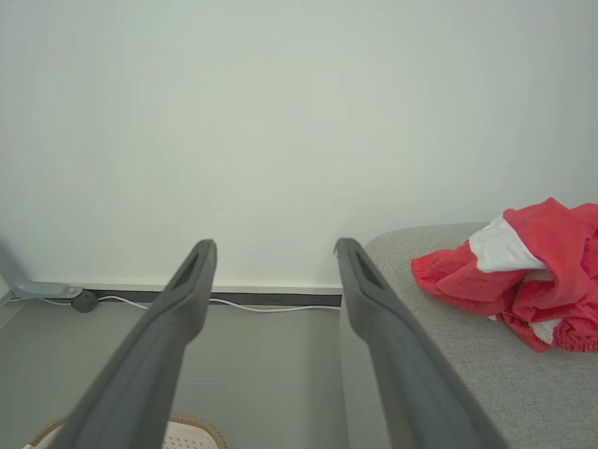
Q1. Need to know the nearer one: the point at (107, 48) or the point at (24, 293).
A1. point at (107, 48)

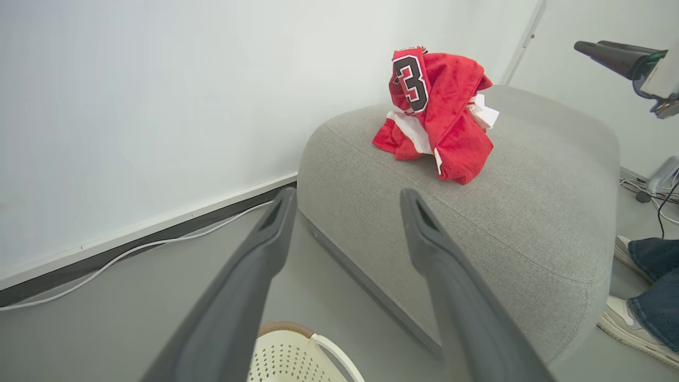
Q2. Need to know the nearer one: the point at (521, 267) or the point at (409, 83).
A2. point at (521, 267)

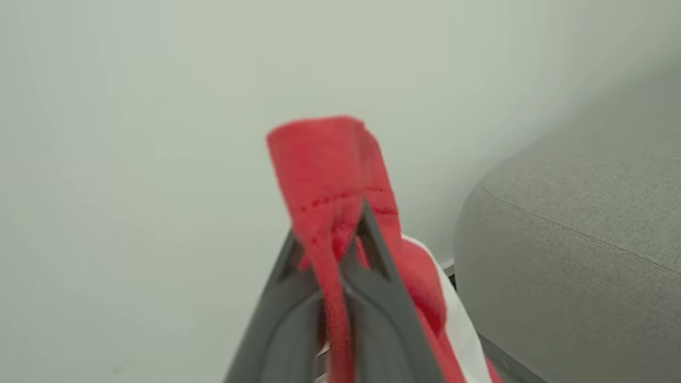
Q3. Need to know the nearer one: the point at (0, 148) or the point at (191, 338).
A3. point at (0, 148)

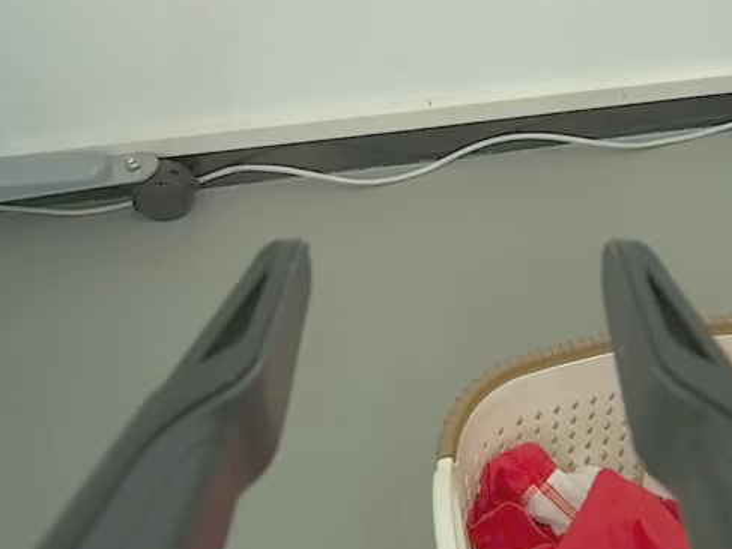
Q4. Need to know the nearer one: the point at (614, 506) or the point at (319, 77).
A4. point at (614, 506)

